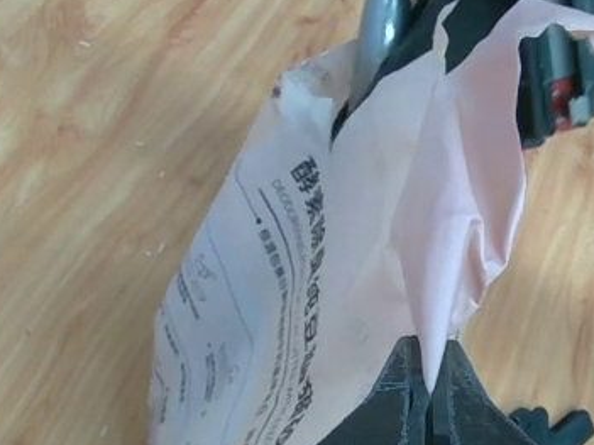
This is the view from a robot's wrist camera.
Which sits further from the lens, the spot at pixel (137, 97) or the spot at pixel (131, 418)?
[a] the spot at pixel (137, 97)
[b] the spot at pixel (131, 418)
[a] the spot at pixel (137, 97)
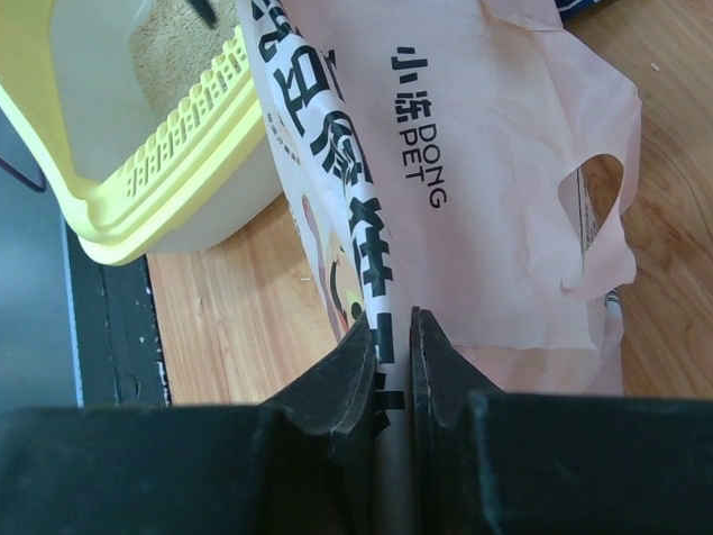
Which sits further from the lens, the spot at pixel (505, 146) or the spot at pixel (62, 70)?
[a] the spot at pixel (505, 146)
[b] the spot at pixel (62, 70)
[b] the spot at pixel (62, 70)
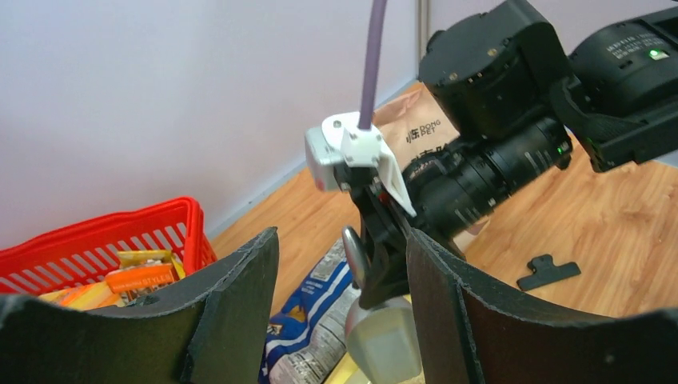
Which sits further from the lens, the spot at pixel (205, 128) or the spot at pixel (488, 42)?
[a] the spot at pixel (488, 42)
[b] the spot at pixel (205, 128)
[b] the spot at pixel (205, 128)
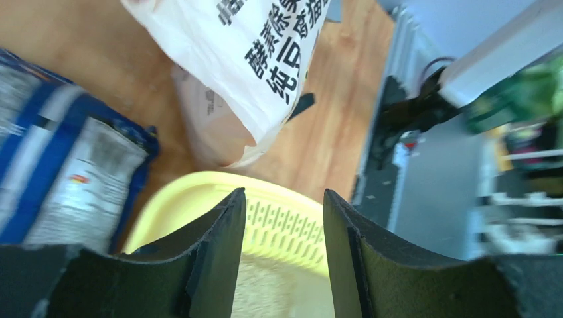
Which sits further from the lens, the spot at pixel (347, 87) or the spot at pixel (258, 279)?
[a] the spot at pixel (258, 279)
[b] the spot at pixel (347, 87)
[b] the spot at pixel (347, 87)
